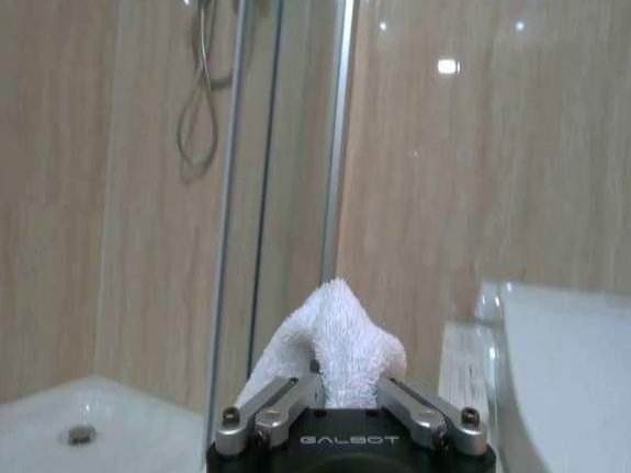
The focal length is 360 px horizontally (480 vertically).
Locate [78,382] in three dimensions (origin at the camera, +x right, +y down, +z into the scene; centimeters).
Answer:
(-78.1, 36.1, 115.8)

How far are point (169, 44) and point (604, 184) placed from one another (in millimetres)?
1123

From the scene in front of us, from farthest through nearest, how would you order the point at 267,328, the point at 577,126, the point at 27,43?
1. the point at 27,43
2. the point at 577,126
3. the point at 267,328

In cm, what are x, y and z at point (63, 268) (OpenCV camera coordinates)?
(-77.9, 7.4, 109.4)

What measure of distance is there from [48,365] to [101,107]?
629mm

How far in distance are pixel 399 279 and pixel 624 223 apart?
1.610ft

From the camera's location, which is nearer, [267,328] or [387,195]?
[267,328]

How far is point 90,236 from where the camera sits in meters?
1.161

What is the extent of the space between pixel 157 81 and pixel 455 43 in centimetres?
82.9

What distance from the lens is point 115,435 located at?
1.004 metres

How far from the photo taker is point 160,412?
1072 millimetres

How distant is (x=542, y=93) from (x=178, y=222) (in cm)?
98.6

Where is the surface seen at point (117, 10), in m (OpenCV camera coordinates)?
(-0.625, -0.536, 1.139)

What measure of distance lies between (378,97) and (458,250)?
0.355 m

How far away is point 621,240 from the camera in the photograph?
29.84 inches

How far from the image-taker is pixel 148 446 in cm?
97.3

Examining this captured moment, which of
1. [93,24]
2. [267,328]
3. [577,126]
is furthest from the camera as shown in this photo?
[93,24]

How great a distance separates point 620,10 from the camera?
0.749 m

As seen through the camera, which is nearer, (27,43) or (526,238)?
(526,238)

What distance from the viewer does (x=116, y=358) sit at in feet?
3.999

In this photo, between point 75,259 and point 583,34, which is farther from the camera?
point 75,259

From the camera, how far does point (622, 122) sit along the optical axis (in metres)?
0.755

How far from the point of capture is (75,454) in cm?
92.4
